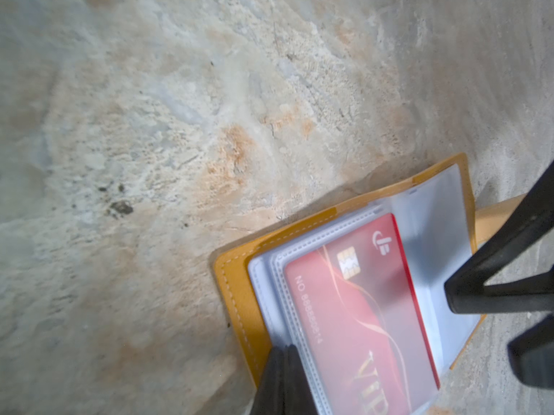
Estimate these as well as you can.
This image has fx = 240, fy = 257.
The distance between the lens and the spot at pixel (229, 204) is 3.7 inches.
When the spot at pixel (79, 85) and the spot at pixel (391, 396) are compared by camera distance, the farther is the spot at pixel (391, 396).
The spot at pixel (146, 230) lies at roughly 3.2 inches from the camera.
